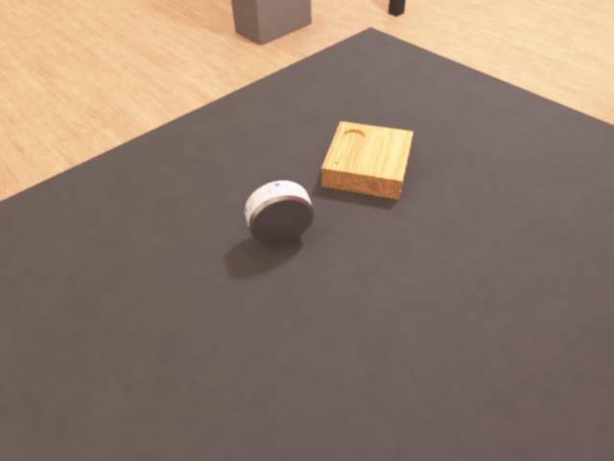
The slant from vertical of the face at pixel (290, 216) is 0°.
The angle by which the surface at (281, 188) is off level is 8°.
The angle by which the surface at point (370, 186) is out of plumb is 0°.
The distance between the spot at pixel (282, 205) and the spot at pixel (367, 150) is 7.8 inches.
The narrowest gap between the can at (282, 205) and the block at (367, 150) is 3.0 inches.
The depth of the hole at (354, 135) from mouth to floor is 0.2 inches.
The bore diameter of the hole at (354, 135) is 1.3 inches.
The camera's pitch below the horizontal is 47°.
